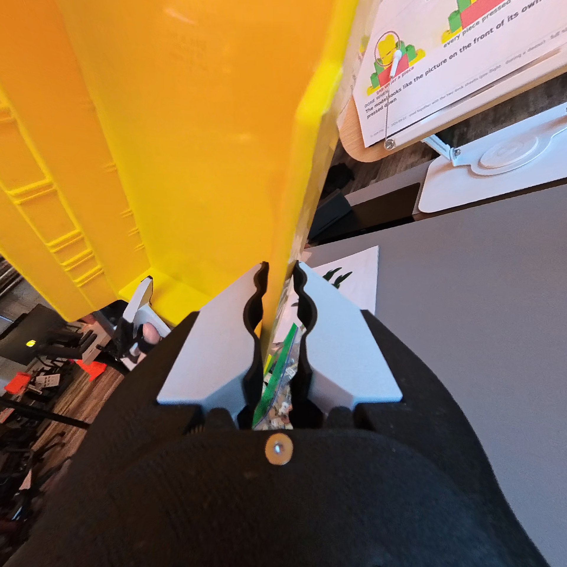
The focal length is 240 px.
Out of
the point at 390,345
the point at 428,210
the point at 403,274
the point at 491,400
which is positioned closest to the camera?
the point at 390,345

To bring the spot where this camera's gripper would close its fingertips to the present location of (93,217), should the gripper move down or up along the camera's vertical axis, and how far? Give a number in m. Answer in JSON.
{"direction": "up", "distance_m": 0.048}

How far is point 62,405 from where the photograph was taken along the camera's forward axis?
420.1cm

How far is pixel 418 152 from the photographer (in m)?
1.87

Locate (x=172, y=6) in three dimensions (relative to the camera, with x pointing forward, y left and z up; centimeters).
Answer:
(12.2, 5.7, 14.2)

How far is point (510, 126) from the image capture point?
15.02 inches

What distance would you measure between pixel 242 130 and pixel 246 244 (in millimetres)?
78

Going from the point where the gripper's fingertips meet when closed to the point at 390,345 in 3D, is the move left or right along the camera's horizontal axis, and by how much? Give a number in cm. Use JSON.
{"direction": "right", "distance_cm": 3.7}

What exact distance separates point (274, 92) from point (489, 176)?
15.25 inches

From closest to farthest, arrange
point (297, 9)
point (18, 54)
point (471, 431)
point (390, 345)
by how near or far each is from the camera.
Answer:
1. point (471, 431)
2. point (390, 345)
3. point (297, 9)
4. point (18, 54)

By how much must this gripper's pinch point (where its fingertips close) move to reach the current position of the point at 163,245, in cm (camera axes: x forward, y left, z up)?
(9.8, 12.5, 2.7)

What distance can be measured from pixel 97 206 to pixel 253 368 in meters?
0.24

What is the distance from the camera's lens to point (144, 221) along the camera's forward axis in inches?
9.48

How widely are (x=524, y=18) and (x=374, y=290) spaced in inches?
11.85

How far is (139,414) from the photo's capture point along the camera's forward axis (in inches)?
2.37

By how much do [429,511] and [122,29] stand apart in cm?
24.1

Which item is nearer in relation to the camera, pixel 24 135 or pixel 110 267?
pixel 24 135

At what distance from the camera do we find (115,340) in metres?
0.28

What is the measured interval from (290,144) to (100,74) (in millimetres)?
141

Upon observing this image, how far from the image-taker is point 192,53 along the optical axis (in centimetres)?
13.0

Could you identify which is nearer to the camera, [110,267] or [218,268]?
[218,268]

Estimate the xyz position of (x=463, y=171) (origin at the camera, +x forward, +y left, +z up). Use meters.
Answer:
(0.393, -0.298, 0.185)

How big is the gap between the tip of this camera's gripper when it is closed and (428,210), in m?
0.36

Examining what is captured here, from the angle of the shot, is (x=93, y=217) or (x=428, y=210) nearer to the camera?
(x=93, y=217)

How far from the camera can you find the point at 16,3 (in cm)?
13.2

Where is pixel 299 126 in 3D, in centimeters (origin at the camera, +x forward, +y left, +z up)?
(6.7, -0.5, 4.4)

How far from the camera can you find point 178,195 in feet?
0.64
